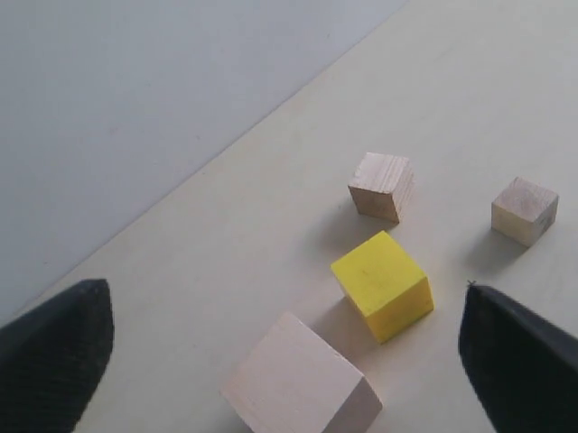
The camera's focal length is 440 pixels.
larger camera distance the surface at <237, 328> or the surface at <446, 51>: The surface at <446, 51>.
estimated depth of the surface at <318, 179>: 21.7 inches.
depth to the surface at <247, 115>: 25.4 inches.
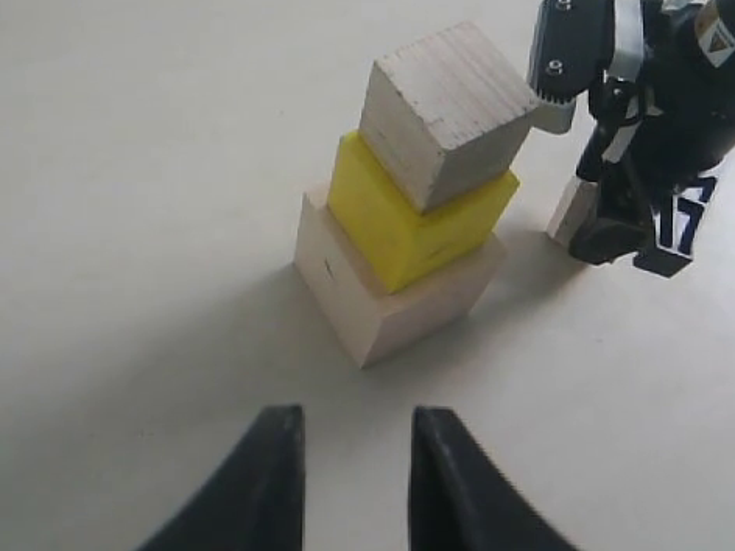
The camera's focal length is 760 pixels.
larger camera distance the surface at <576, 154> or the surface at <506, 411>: The surface at <576, 154>.
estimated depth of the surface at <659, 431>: 17.8 inches.
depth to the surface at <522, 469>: 16.9 inches.
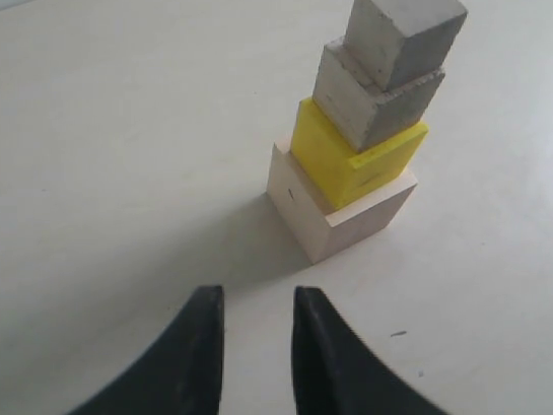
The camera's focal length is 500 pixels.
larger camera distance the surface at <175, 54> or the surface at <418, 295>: The surface at <175, 54>.
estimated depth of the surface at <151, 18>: 21.3 inches.
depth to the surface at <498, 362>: 15.6 inches.
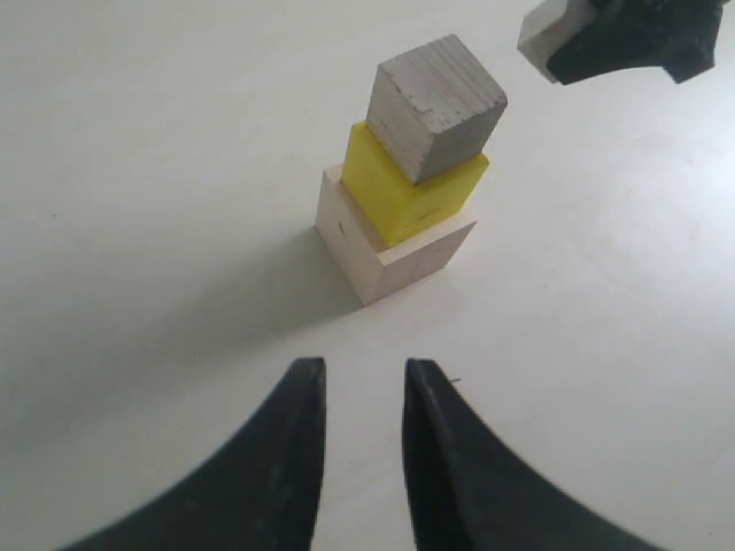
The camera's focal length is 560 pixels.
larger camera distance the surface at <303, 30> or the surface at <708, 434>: The surface at <303, 30>.
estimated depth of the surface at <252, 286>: 16.8 inches.
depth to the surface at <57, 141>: 18.0 inches.
